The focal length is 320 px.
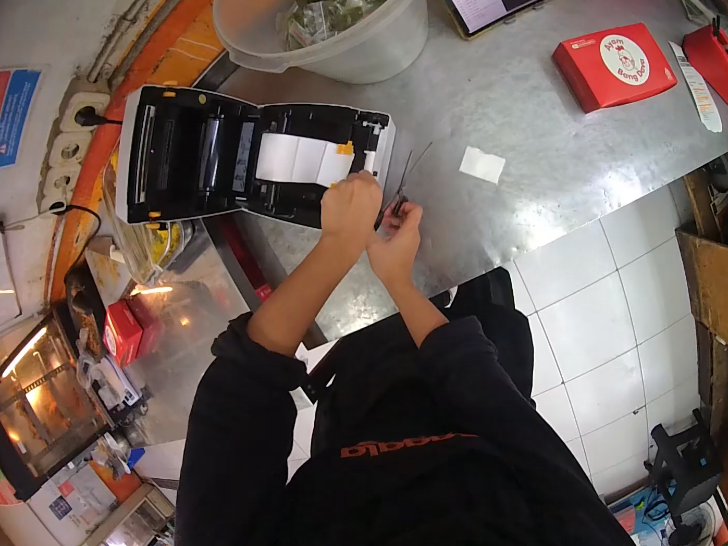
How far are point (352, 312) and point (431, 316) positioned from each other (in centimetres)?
20.4

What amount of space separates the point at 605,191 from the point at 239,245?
0.63 metres

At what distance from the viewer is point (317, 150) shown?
0.41 m

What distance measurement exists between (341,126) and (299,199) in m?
0.16

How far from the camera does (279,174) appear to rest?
403 millimetres

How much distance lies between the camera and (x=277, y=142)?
1.288 feet

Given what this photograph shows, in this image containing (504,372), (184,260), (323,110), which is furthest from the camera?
(184,260)

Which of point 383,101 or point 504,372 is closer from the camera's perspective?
point 504,372

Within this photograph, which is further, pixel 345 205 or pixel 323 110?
pixel 323 110

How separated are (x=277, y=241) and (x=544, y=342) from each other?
1140 millimetres

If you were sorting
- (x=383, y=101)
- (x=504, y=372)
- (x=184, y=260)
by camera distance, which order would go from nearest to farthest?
(x=504, y=372) → (x=383, y=101) → (x=184, y=260)

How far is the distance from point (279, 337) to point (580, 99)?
0.51 m

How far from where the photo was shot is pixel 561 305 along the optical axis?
1.09m

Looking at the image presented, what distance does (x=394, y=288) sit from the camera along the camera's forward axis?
16.18 inches

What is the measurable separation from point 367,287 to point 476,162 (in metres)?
0.27

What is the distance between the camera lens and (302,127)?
1.343 feet

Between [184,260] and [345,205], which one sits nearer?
[345,205]

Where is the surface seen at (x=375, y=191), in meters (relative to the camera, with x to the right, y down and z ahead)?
(0.012, -0.092, 0.354)

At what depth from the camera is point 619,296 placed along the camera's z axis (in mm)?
999

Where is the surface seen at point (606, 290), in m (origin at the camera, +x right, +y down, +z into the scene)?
(0.961, 0.060, 1.007)

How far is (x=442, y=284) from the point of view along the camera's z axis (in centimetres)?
48.5

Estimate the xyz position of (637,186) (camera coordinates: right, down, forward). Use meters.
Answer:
(0.419, -0.142, 0.349)

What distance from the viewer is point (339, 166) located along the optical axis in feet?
1.35
